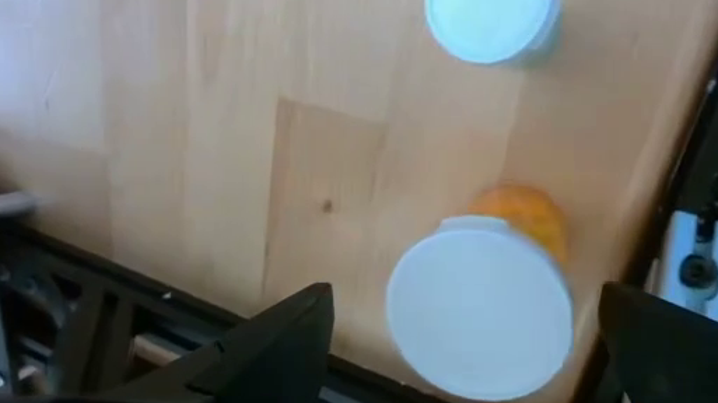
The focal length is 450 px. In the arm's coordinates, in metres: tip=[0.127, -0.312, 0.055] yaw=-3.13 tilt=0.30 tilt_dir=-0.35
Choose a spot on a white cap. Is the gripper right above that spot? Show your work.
White cap: at (477, 294)
Going straight down, the gripper lands at: (462, 306)
Offset right in the image ≈ 0.005 m
Offset up in the image ≈ 0.005 m
Image right, in the arm's axes = (cos(yaw), sin(yaw)) = (cos(-3.13), sin(-3.13)) = (-1.000, -0.012)
Image up, in the arm's axes = (-sin(yaw), cos(yaw)) = (0.012, -1.000)
Move = offset right · image right + offset up · image up = 0.005 · (-1.000, -0.012) + 0.005 · (0.012, -1.000) = (-0.005, -0.005) m
New position = tip + move = (0.127, -0.312) + (-0.005, -0.005) = (0.122, -0.317) m
Distance to move = √((-0.005)² + (-0.005)²) = 0.007 m
Lined up (within 0.02 m)? 0.007 < 0.02, so yes
